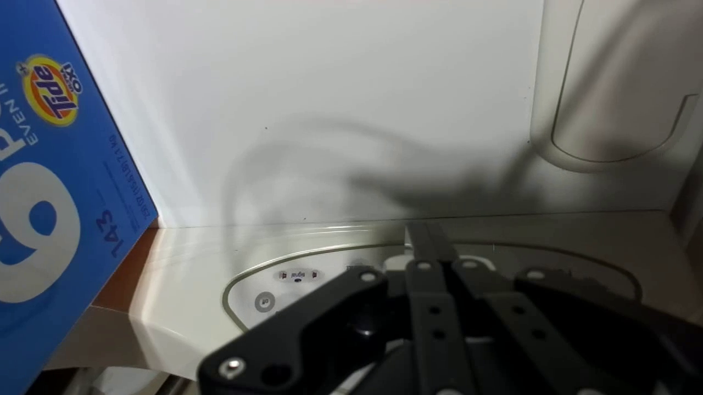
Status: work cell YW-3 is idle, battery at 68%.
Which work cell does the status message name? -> The status message names work cell YW-3.
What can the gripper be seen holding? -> Nothing that can be seen.
Distance between the small grey round button located at [264, 302] and the surface at [23, 378] please -> About 16.7 cm, straight-line.
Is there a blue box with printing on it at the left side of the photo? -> Yes, a blue box with printing on it is at the left.
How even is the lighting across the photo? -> It is uneven, with a bright white surface, soft shadows on it and a very dark gripper.
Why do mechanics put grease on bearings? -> Grease reduces friction and wear between the moving parts and helps keep out dirt and moisture.
